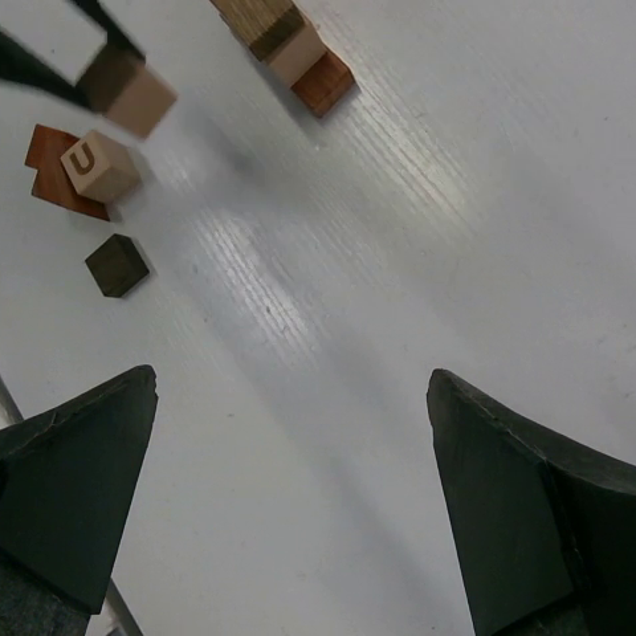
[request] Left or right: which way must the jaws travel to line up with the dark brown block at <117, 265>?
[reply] That's left.
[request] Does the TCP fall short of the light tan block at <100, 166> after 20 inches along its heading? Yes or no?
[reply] no
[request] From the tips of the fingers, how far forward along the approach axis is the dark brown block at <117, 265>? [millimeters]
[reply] Approx. 151 millimeters.
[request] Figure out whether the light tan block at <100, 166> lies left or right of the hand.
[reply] left
